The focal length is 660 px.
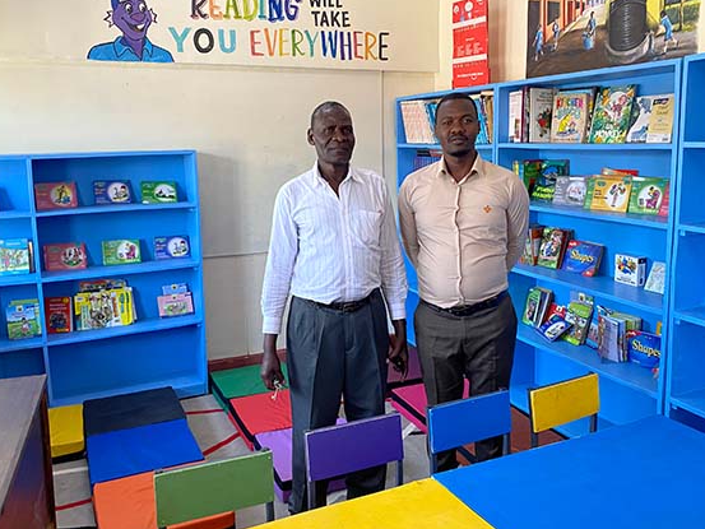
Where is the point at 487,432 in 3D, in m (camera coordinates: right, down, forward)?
(0.43, 0.54, 2.13)

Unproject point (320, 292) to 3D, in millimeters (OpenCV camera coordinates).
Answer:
(-117, 102, 2415)

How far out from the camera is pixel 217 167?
14.1 feet

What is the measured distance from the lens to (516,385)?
3984 millimetres

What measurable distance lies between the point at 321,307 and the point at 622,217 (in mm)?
1553

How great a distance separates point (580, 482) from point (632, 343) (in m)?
1.76

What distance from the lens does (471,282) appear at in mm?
2551

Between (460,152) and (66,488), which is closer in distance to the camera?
(460,152)

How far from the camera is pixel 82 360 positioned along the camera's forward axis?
4.06 meters

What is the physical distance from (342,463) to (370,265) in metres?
0.80

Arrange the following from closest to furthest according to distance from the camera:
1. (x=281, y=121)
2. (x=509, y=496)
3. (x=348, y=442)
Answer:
1. (x=509, y=496)
2. (x=348, y=442)
3. (x=281, y=121)

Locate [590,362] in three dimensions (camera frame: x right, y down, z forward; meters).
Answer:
(1.18, 0.49, 3.28)

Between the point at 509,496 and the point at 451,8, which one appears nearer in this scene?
the point at 509,496

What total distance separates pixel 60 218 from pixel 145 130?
74 centimetres

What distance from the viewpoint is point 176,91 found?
4118 millimetres

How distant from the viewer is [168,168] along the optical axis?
413 centimetres

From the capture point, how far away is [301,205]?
240 cm

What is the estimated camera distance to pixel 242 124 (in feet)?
14.2

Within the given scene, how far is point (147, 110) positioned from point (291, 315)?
7.21ft

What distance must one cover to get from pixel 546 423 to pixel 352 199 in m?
1.03

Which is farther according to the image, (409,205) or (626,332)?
(626,332)

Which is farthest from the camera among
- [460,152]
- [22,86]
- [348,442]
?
[22,86]

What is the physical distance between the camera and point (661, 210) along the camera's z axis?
3033 millimetres
